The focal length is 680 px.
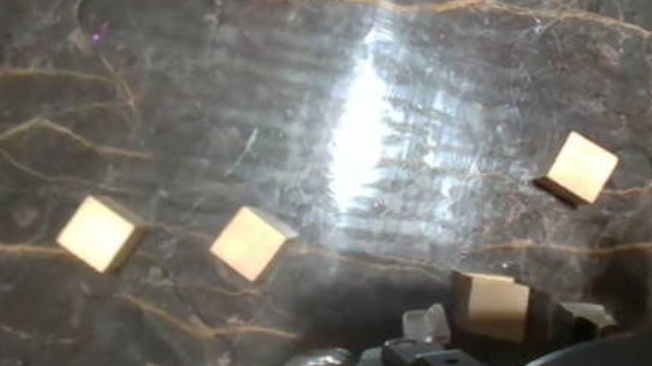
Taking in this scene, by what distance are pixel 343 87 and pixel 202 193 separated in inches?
2.67

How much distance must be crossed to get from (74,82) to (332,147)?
10.2 cm

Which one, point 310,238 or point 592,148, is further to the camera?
point 310,238

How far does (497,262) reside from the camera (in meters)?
0.259

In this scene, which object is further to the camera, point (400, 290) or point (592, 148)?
point (400, 290)

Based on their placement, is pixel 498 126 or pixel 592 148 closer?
pixel 592 148

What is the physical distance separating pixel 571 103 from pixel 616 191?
39 mm

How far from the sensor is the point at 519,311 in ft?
0.732

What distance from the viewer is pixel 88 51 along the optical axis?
0.269 metres

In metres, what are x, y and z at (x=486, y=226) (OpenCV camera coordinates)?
(0.063, 0.017, 0.260)

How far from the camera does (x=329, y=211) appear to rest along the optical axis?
0.263 m

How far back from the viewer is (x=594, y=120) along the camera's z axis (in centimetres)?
25.9

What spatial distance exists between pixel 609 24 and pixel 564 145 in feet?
0.191

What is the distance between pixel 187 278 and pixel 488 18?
0.154 m

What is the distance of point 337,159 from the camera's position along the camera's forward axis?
0.863ft

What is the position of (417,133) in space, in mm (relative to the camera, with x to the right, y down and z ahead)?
(36, -19, 262)

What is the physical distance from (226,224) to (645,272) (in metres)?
0.164

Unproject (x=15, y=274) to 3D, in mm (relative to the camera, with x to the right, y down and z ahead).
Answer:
(-116, 34, 267)

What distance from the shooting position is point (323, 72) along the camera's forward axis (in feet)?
0.867

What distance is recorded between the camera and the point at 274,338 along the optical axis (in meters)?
0.262

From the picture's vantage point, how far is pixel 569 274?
25.7 centimetres
